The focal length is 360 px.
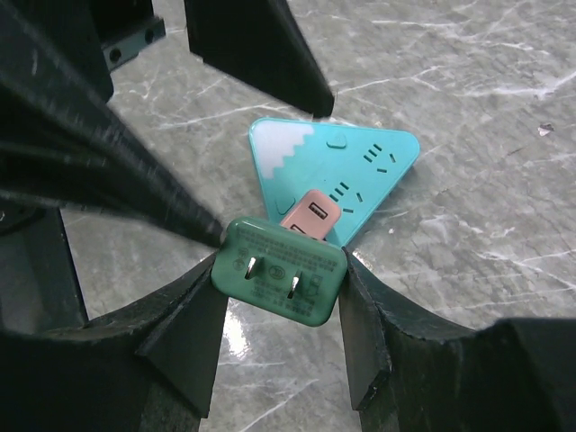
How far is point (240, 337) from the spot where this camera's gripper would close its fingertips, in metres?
0.148

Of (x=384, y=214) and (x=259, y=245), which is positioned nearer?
(x=259, y=245)

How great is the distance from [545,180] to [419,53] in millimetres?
165

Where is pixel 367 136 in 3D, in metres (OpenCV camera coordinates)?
(0.057, -0.061, 0.277)

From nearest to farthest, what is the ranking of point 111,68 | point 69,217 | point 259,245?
point 259,245
point 111,68
point 69,217

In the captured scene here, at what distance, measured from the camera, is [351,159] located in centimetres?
27.2

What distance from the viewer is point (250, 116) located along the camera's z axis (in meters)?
0.345

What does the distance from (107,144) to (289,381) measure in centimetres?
22.2

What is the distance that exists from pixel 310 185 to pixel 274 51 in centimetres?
13.2

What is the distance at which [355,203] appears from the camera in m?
0.264

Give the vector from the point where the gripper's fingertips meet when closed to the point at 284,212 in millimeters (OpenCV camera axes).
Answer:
(-2, -19, 112)

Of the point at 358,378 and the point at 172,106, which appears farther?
the point at 172,106

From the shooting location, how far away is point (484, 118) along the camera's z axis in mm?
311

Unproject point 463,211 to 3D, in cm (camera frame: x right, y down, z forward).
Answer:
(13.6, -0.2, 28.4)

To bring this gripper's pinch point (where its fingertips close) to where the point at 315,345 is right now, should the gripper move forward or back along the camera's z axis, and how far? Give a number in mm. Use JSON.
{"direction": "forward", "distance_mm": 113}

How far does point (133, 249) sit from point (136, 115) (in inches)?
5.73

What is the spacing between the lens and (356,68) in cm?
34.9

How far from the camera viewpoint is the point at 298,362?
0.851ft

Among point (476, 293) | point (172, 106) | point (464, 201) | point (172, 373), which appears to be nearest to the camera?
point (172, 373)

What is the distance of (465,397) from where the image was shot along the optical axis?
0.133ft

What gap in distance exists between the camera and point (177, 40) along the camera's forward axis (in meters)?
0.397

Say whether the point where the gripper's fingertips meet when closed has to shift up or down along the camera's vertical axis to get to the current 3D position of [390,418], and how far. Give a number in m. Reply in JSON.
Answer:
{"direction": "down", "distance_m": 0.022}

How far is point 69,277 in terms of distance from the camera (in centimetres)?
30.7

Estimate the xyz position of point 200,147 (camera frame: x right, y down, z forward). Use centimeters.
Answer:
(-9.1, -6.4, 34.0)

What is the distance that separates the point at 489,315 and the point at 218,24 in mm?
254

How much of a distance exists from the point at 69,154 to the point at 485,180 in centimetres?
29.3

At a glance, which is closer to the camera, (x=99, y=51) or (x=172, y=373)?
(x=172, y=373)
